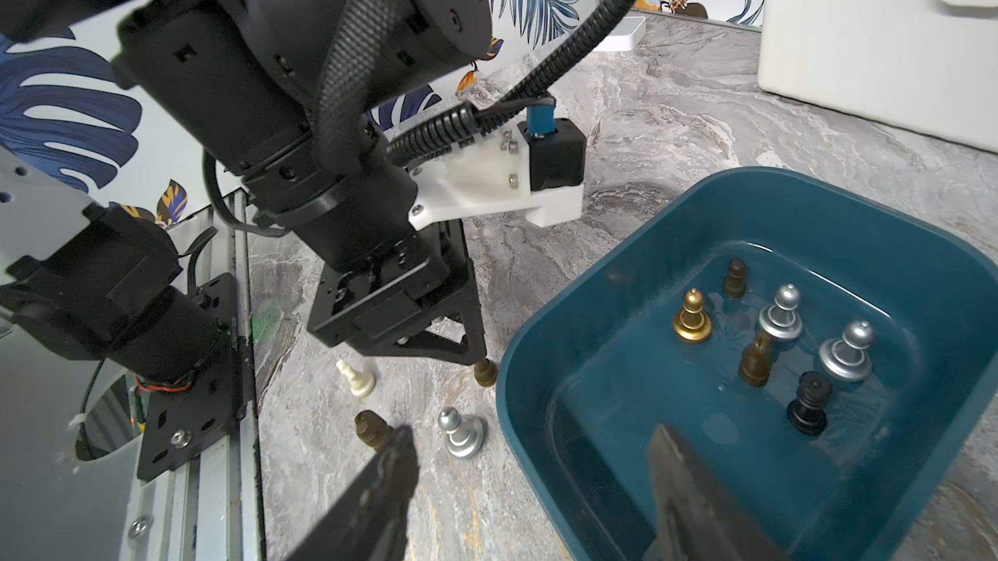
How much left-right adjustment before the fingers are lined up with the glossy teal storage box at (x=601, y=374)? Should be 4.2 cm right.
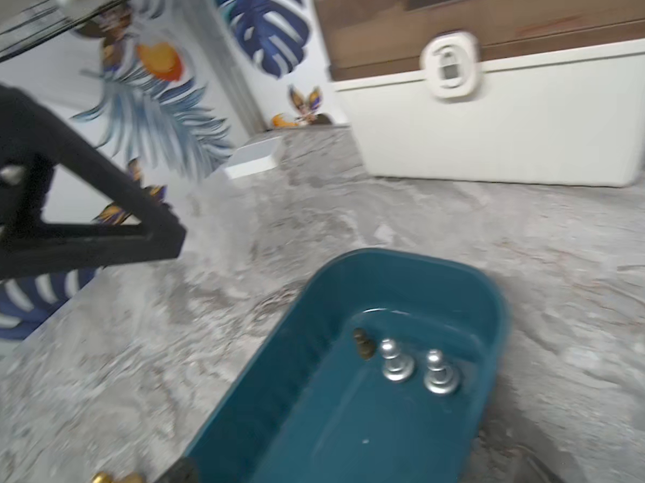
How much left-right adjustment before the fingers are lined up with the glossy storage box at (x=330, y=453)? Should be 2.4 cm left.
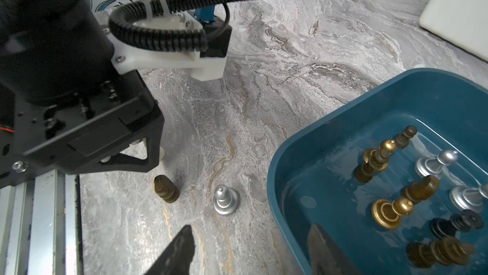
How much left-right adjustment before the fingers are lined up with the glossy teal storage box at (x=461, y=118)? Should be 22.8 cm right.
